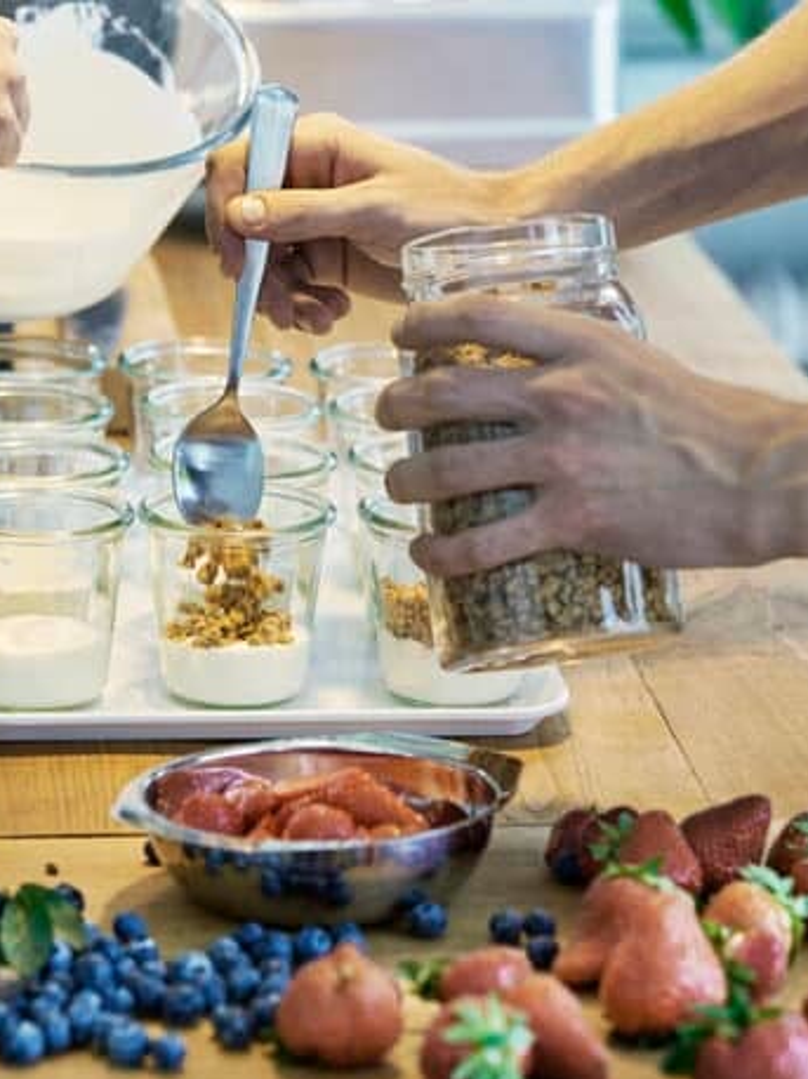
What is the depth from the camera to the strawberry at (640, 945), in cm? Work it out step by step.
Edges: (554, 967), (723, 967)
Actual span across the view ≈ 6.0 cm
Apparent span = 723 − 554 = 169 px
Focal length ≈ 3660 px
Depth = focal length × actual span ÷ apparent span = 3660 × 6.0 ÷ 169 = 129.9 cm
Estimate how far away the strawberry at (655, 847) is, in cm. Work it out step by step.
Edges: (620, 845), (703, 883)
Actual span across the view ≈ 3.5 cm
Apparent span = √((703 − 620)² + (883 − 845)²) = 91 px
Depth = focal length × actual span ÷ apparent span = 3660 × 3.5 ÷ 91 = 140.8 cm
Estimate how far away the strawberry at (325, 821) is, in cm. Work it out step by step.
Edges: (282, 828), (359, 828)
Actual span across the view ≈ 2.9 cm
Apparent span = 359 − 282 = 77 px
Depth = focal length × actual span ÷ apparent span = 3660 × 2.9 ÷ 77 = 137.8 cm
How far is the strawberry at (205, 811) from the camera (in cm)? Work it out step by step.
Edges: (178, 806), (244, 820)
Actual span across the view ≈ 2.6 cm
Apparent span = √((244 − 178)² + (820 − 806)²) = 67 px
Depth = focal length × actual span ÷ apparent span = 3660 × 2.6 ÷ 67 = 142.0 cm
